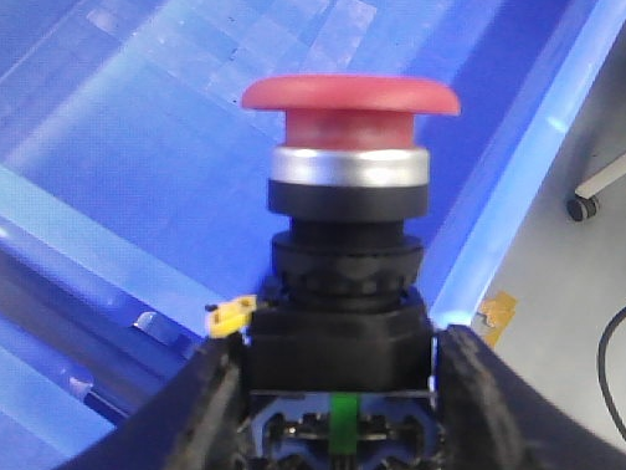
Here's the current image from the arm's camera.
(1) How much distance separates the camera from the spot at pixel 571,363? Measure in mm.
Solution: 1144 mm
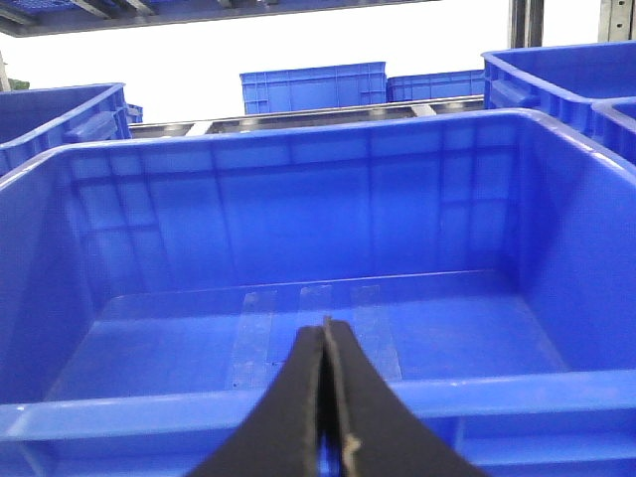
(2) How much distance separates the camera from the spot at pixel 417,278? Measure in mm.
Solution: 489 mm
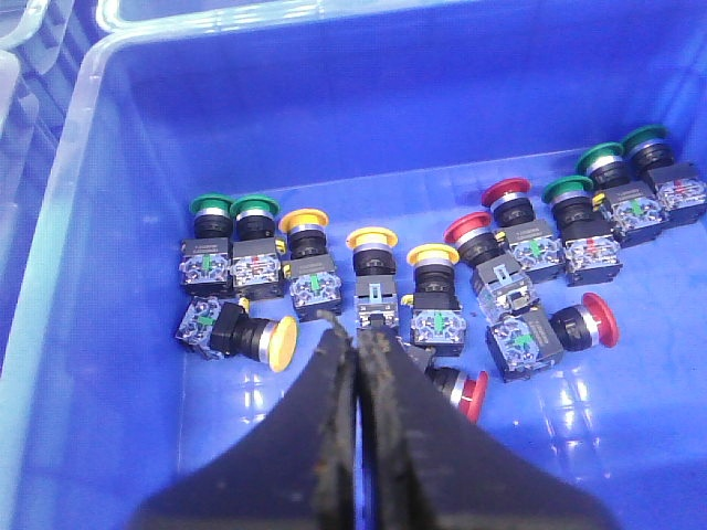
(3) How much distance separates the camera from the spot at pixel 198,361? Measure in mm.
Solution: 383 mm
